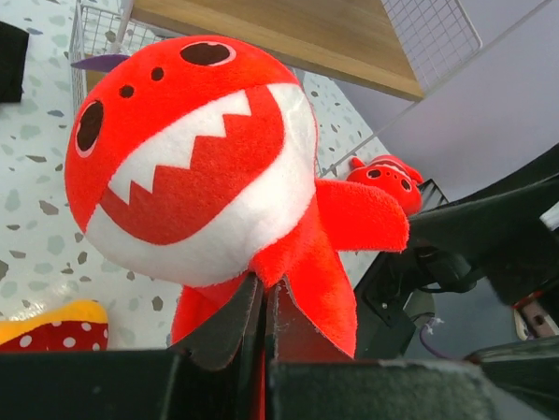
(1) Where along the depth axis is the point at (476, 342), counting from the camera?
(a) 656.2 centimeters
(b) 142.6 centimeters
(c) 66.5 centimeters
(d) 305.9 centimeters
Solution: c
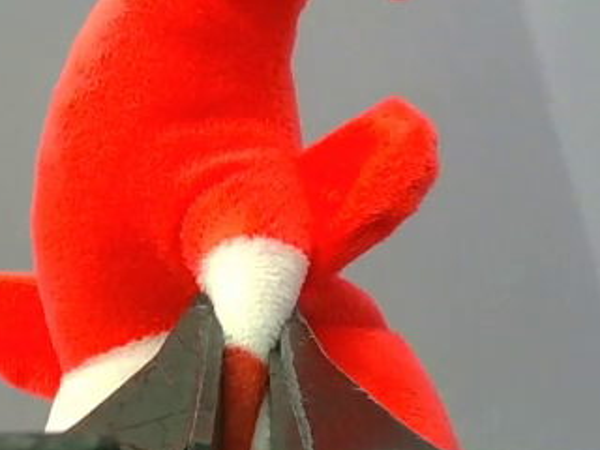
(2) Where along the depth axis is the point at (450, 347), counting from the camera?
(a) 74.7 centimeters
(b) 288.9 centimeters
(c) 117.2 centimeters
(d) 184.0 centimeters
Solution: a
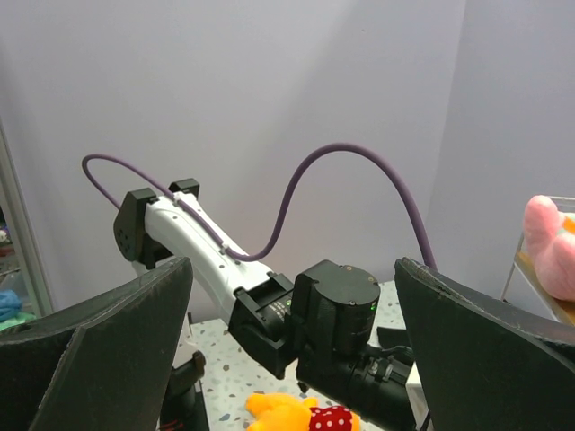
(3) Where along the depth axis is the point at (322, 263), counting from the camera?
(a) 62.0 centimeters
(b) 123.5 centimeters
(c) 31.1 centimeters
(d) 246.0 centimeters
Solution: c
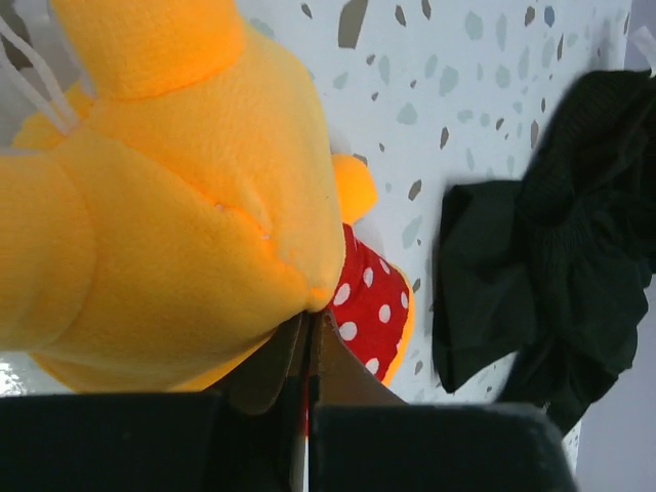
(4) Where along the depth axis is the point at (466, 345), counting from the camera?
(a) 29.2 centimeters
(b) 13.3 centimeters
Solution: a
